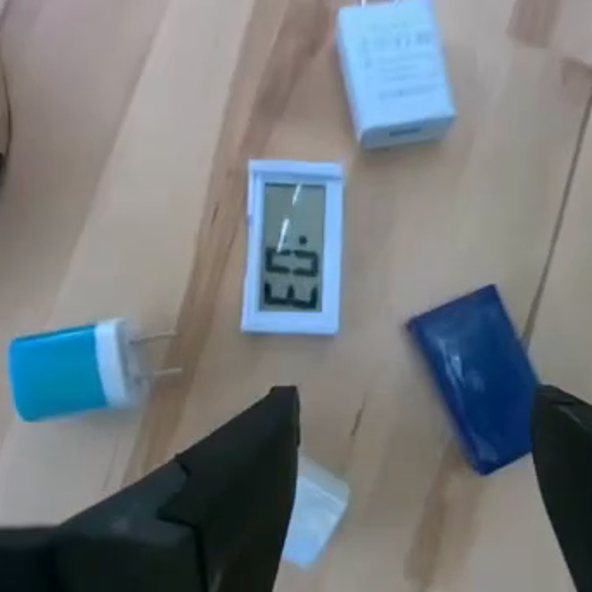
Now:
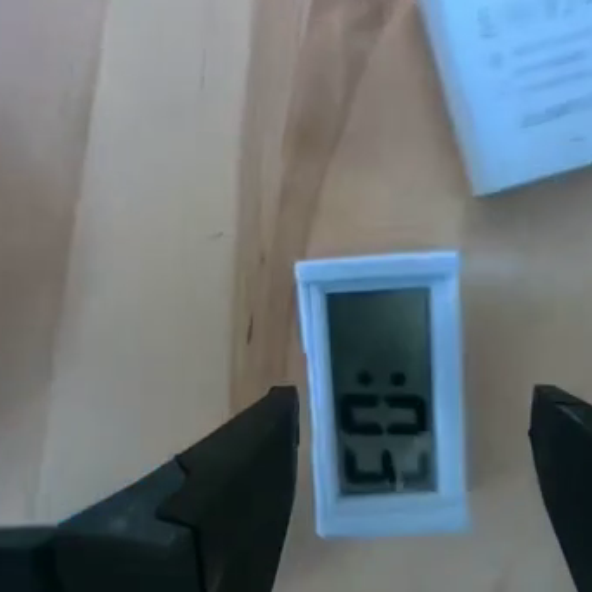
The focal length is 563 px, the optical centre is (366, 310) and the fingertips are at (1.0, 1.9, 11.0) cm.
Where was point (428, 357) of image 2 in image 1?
[322, 229]
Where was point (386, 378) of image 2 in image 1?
[296, 239]
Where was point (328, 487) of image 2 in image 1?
[252, 302]
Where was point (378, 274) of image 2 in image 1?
[297, 172]
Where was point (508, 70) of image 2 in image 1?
[374, 69]
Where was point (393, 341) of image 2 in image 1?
[302, 217]
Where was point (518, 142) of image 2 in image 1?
[378, 104]
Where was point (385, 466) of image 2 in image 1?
[289, 294]
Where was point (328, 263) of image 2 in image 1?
[268, 163]
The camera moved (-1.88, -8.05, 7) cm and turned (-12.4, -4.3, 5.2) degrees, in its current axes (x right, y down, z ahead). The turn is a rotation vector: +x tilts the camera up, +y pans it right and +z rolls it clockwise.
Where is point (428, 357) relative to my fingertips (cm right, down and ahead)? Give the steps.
In image 1: (322, 229)
Lens distortion: small
Without the rotation = (322, 229) rotated by (12.4, 4.3, -5.2) degrees = (350, 102)
Disparity in y = 102 − 357 = -255 px
Pixels from centre = 102 − 310 = -208 px
Depth = (focal length × move down − pixels from centre × move ahead) / disparity = (563 × (-8.05) − (-208) × 7) / (-255) = (-4532.15 − (-1456)) / (-255) = -3076.15 / (-255) = 12.1 cm
Right of the camera = (x − centre x) × depth / focal length = (428 − 366) × 12.1 / 563 = 1.3 cm
Down from the camera = (y − centre y) × depth / focal length = (357 − 310) × 12.1 / 563 = 1.0 cm
Offset = (right, down, depth) − fingertips = (1.3, 1.0, 12.1) − (1.0, 1.9, 11.0) = (0.3, -0.9, 1.1) cm
If I closed now, would that point be between the fingertips? maybe
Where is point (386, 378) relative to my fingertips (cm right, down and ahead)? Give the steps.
In image 1: (296, 239)
Lens distortion: small
Without the rotation = (296, 239) rotated by (12.4, 4.3, -5.2) degrees = (324, 116)
Disparity in y = 116 − 378 = -262 px
Pixels from centre = 116 − 310 = -194 px
Depth = (focal length × move down − pixels from centre × move ahead) / disparity = (563 × (-8.05) − (-194) × 7) / (-262) = (-4532.15 − (-1358)) / (-262) = -3174.15 / (-262) = 12.1 cm
Right of the camera = (x − centre x) × depth / focal length = (386 − 366) × 12.1 / 563 = 0.4 cm
Down from the camera = (y − centre y) × depth / focal length = (378 − 310) × 12.1 / 563 = 1.5 cm
Offset = (right, down, depth) − fingertips = (0.4, 1.5, 12.1) − (1.0, 1.9, 11.0) = (-0.6, -0.4, 1.1) cm
If I closed now, would that point be between the fingertips? maybe
